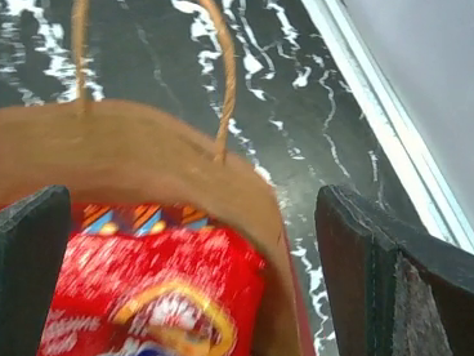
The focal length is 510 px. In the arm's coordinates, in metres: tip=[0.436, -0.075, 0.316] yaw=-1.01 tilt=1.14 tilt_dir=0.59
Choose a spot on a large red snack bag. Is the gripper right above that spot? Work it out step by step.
Large red snack bag: pixel (150, 326)
Going straight down, the gripper lands at: (217, 229)
Offset right in the picture ≈ -0.036 m
Offset up in the picture ≈ -0.050 m
Picture right, in the arm's axes = (cos(yaw), sin(yaw)) = (cos(-1.01), sin(-1.01)) = (0.532, -0.847)
Picture up, in the arm's axes = (-sin(yaw), cos(yaw)) = (0.847, 0.532)
Move = offset right × picture right + offset up × picture up = -0.036 × (0.532, -0.847) + (-0.050) × (0.847, 0.532) = (-0.062, 0.004) m
Target = tip + move = (0.436, -0.075) + (-0.062, 0.004) = (0.374, -0.071) m
Length of the move = √((-0.062)² + 0.004²) = 0.062 m
Lined up (within 0.02 m)? 0.062 ≥ 0.02, so no
